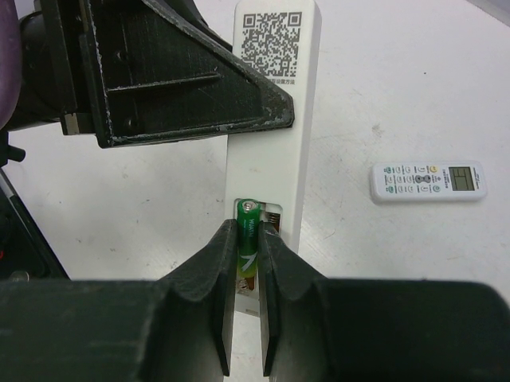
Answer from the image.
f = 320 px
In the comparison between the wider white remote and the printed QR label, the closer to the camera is the printed QR label.
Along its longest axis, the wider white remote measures 5.2 inches.
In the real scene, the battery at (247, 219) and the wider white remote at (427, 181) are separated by 12.5 inches, point to point.
